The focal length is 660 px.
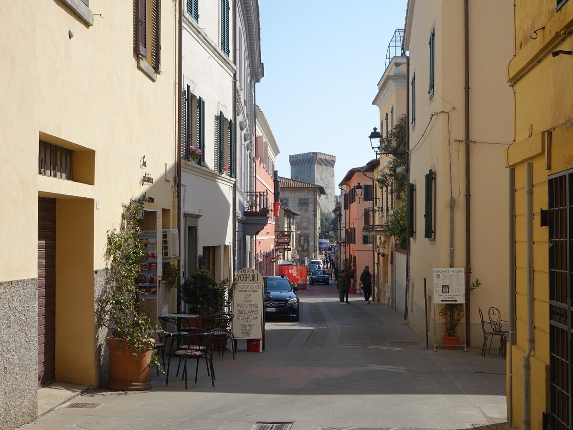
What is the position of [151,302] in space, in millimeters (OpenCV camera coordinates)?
(-2325, 1497, 11281)

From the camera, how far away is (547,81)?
5855 millimetres

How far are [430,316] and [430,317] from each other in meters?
0.04

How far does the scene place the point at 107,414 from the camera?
22.7ft

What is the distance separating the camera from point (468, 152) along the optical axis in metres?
13.5

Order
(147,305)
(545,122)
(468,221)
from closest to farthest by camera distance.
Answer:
(545,122) < (147,305) < (468,221)

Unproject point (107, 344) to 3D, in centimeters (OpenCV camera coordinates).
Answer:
(-232, 167, 848)

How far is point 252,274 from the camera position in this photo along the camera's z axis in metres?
12.8

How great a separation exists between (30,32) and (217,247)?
11.7 m

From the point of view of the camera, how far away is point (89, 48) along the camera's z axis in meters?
7.92

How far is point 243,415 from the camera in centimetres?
707

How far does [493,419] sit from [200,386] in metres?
3.83

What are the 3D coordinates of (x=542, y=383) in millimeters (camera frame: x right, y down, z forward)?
(2302, 1512, 5902)

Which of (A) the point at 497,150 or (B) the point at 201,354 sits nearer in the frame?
(B) the point at 201,354

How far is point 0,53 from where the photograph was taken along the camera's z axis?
5.68 metres

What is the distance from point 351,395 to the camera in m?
8.22

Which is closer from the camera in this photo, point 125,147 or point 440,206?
point 125,147

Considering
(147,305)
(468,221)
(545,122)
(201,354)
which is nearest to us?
(545,122)

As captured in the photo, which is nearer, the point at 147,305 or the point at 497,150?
the point at 147,305

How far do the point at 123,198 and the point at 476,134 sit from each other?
24.9ft

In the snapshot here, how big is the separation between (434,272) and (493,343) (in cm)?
189

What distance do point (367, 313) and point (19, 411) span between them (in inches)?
769

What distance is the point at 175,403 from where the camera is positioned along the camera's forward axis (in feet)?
25.1
